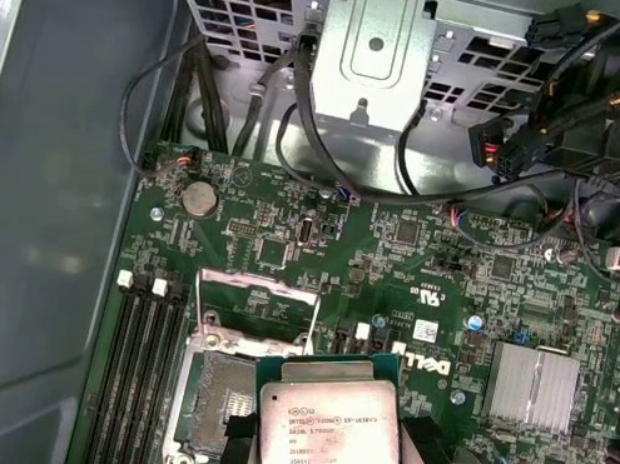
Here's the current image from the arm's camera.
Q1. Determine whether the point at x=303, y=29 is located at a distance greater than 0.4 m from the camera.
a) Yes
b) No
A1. b

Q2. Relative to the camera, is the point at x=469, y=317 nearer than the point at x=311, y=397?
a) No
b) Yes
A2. a

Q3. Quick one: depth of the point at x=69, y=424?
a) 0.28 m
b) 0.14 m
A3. a

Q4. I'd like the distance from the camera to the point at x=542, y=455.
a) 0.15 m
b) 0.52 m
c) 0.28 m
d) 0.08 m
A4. c

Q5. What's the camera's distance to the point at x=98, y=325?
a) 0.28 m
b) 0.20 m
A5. a

